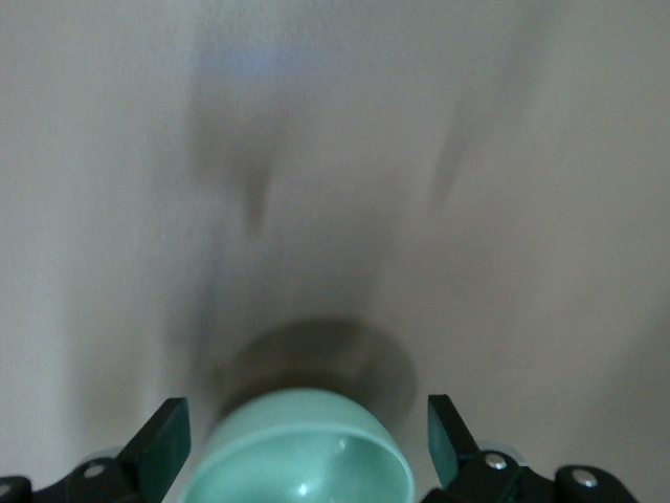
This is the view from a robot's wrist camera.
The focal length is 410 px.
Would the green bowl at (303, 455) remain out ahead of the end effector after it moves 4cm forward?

Yes.

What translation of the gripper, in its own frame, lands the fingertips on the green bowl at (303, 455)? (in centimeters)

left by 1.0, down by 8.0 and forward by 8.6

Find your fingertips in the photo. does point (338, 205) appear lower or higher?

Higher.

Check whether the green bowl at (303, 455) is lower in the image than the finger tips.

Yes.

